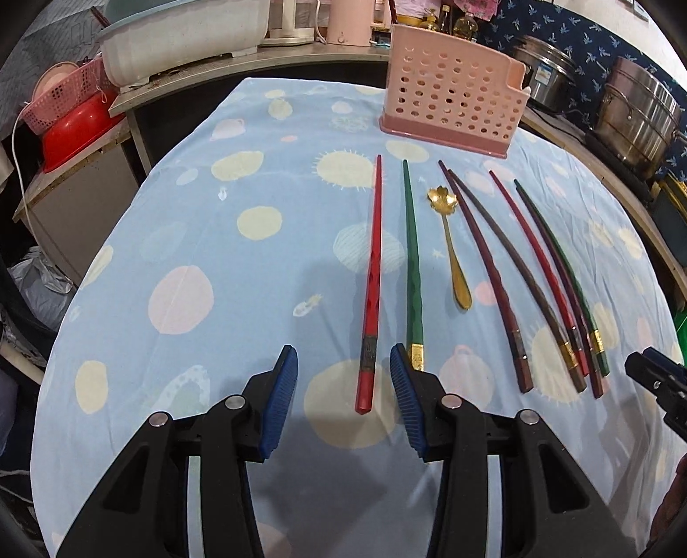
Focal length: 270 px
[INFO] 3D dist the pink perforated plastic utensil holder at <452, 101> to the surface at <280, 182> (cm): 23
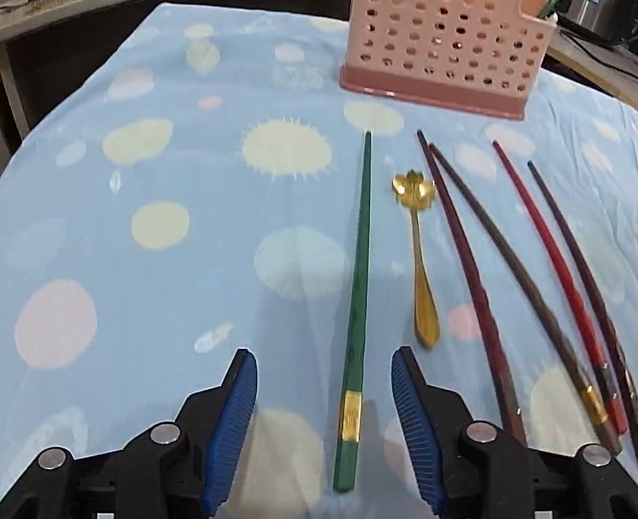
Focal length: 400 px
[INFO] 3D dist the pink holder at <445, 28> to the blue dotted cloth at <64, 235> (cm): 32
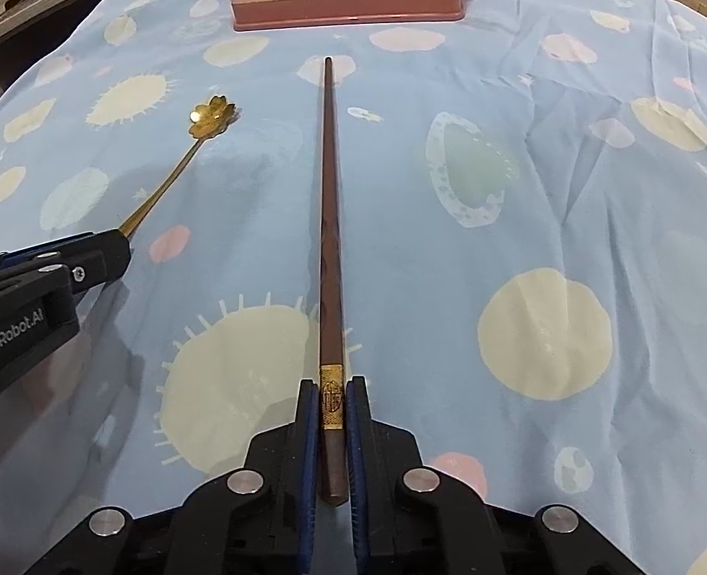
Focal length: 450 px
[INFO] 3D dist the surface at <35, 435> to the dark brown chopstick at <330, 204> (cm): 14
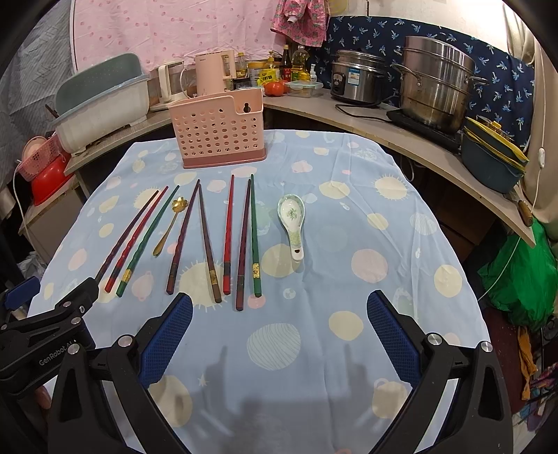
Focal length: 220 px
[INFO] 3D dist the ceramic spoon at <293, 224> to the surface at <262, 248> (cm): 6
